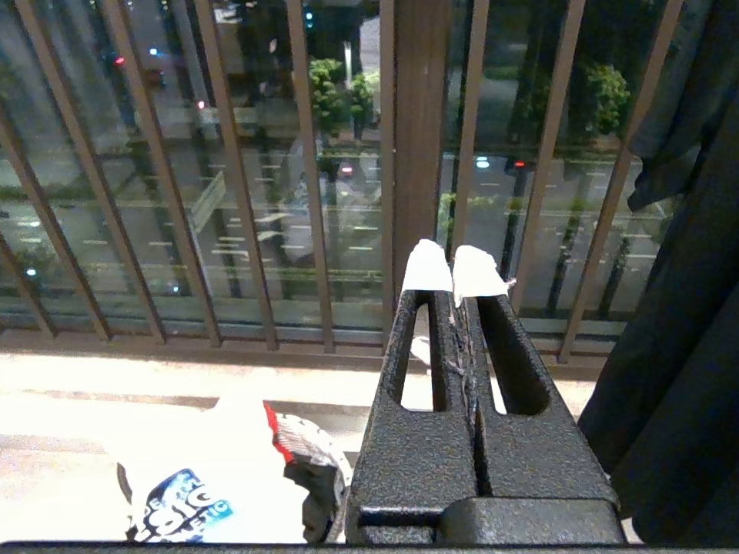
[request] When you look at this photo, can you tell me which of the two, the surface at [534, 245] or the surface at [359, 386], is positioned farther away from the camera that took it?
[reply] the surface at [359, 386]
[request] What is the depth value of the surface at [175, 65] (centimetres)?
[reply] 77.5 centimeters
[request] The surface at [275, 126] closer than the surface at [342, 333]?
[reply] yep
